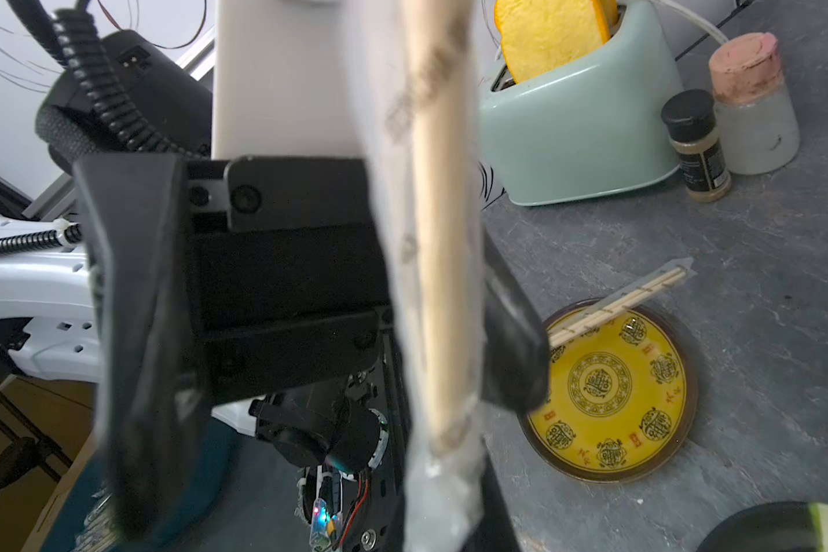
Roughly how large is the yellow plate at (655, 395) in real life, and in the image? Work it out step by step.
Actual span ≈ 13.7 cm
Edges: (534, 445), (686, 366)
Apparent span = sqrt((686 - 534)^2 + (445 - 366)^2) = 171 px
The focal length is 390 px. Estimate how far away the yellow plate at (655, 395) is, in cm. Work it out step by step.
Distance from the camera = focal length * actual span / apparent span = 390 * 13.7 / 171 = 31.2 cm
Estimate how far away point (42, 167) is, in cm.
50.7
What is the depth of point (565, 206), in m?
0.510
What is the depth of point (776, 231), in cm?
33.8
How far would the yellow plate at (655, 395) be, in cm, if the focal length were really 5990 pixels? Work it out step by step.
Distance from the camera = focal length * actual span / apparent span = 5990 * 13.7 / 171 = 479.9 cm
